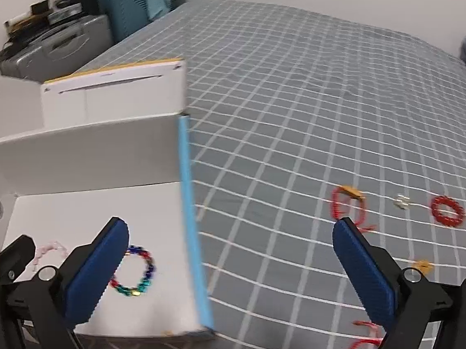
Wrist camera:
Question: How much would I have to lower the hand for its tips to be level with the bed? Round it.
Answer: 18 centimetres

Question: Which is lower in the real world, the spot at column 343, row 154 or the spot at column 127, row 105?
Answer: The spot at column 343, row 154

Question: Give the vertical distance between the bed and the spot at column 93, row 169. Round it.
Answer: 5 centimetres

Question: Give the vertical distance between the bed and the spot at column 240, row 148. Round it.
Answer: 0 centimetres

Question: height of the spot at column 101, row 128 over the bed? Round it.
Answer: 12 centimetres

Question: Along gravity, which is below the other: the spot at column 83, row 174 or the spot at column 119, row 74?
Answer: The spot at column 83, row 174

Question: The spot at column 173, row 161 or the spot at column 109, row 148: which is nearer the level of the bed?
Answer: The spot at column 173, row 161

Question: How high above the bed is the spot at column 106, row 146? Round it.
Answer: 9 centimetres

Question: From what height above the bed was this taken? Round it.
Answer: 29 centimetres

